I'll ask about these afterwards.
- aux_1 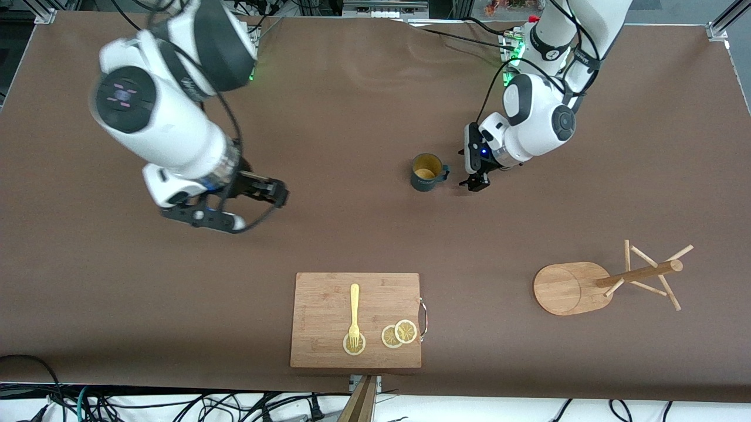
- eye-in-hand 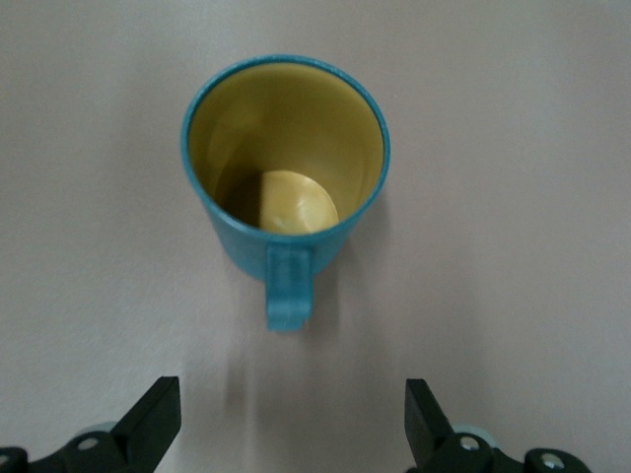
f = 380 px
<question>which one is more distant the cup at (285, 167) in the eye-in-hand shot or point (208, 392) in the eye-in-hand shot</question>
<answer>the cup at (285, 167) in the eye-in-hand shot</answer>
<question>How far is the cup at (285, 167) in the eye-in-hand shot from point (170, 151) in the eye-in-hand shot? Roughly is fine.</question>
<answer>0.07 meters</answer>
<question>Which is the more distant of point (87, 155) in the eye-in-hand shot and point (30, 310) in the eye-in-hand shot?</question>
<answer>point (87, 155) in the eye-in-hand shot</answer>
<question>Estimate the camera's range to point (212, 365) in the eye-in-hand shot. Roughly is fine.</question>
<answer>0.20 meters</answer>
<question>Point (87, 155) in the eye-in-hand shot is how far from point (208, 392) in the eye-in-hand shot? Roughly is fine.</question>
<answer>0.16 meters</answer>
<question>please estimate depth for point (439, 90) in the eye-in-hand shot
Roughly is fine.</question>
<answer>0.28 meters</answer>
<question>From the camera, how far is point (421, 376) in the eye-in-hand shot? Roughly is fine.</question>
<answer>0.21 meters</answer>
